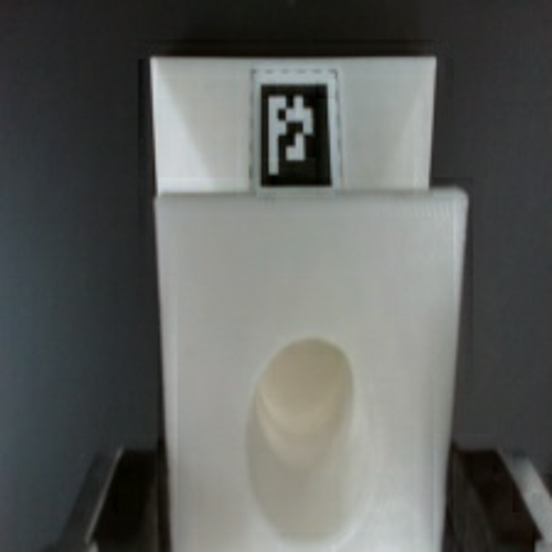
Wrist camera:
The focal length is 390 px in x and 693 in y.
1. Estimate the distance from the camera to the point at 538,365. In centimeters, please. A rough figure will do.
15 cm
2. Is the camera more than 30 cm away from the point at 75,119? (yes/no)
No
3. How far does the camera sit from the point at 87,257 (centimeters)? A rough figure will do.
14 cm
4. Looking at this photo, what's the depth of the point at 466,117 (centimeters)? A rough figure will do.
13 cm
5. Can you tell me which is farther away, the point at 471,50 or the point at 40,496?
The point at 40,496
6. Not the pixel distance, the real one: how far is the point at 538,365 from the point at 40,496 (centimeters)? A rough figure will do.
19 cm
